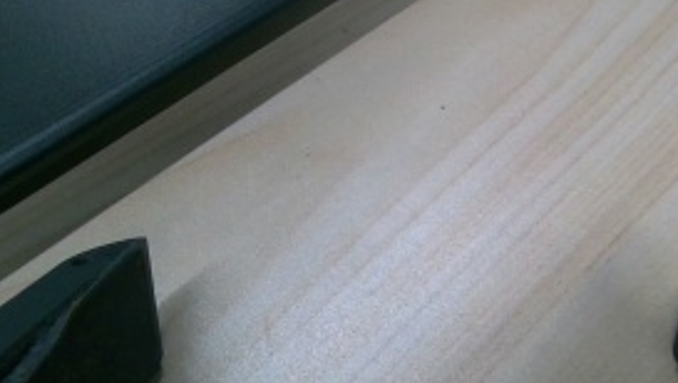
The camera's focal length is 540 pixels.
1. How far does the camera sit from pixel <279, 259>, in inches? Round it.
approximately 5 in
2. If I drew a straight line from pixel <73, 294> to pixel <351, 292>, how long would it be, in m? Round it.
approximately 0.06 m
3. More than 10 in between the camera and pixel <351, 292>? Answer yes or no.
no
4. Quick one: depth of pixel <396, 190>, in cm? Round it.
approximately 13 cm
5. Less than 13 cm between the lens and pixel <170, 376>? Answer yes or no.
yes
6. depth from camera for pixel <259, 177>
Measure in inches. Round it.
approximately 5 in
